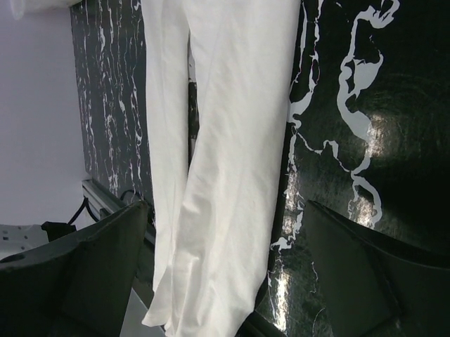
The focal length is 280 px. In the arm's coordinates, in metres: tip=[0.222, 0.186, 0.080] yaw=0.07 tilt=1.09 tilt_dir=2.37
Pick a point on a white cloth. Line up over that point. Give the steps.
White cloth: pixel (214, 210)
Going straight down, the gripper lands at: (302, 190)
Gap right in the picture: about -0.097 m
Gap up in the picture: about -0.035 m
Picture right, in the arm's axes = (cos(yaw), sin(yaw)) = (cos(0.07), sin(0.07)) = (0.998, 0.070)
Picture up, in the arm's axes = (-sin(yaw), cos(yaw)) = (-0.070, 0.998)
Move = gap right * picture right + gap up * picture up = -0.097 * (0.998, 0.070) + (-0.035) * (-0.070, 0.998) = (-0.094, -0.042) m
New position = tip + move = (0.222, 0.186) + (-0.094, -0.042) = (0.128, 0.144) m
Length of the move = sqrt((-0.094)^2 + (-0.042)^2) = 0.103 m
Lined up already (within 0.02 m)? 0.103 >= 0.02, so no
